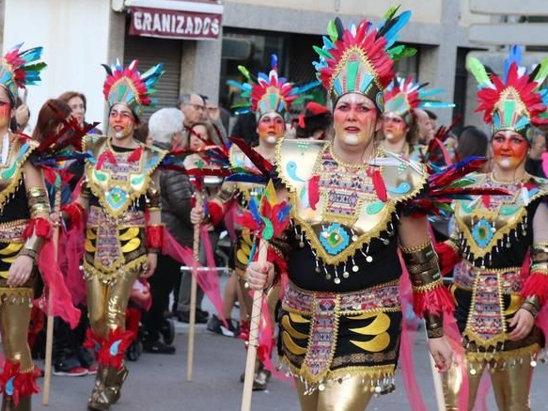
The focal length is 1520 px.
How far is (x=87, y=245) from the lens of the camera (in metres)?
10.4

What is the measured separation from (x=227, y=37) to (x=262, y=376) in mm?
9963

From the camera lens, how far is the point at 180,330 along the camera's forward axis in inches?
561

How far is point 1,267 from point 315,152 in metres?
2.68

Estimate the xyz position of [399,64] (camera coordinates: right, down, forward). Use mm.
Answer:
(2076, -2324, 25012)

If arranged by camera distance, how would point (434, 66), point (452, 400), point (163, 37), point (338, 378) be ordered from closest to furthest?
1. point (338, 378)
2. point (452, 400)
3. point (163, 37)
4. point (434, 66)

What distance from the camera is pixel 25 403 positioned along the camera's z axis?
28.9 feet

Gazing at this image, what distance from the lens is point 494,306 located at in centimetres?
795

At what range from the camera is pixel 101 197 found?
10359mm

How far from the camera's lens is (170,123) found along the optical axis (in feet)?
43.2

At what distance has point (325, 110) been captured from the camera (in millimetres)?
12382

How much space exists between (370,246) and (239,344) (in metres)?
7.26

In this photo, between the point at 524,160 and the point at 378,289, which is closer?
the point at 378,289

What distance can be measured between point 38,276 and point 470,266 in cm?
403

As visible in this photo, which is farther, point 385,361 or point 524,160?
point 524,160

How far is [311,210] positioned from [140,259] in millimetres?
3993

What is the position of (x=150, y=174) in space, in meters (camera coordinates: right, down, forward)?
(-0.85, -0.21, 10.43)

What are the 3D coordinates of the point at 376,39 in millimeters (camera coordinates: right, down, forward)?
(445, -719, 6588)

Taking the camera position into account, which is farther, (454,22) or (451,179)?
(454,22)

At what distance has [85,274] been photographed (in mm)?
10415

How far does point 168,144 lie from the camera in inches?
511

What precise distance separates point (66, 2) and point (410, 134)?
676cm

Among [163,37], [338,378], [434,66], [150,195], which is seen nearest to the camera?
[338,378]
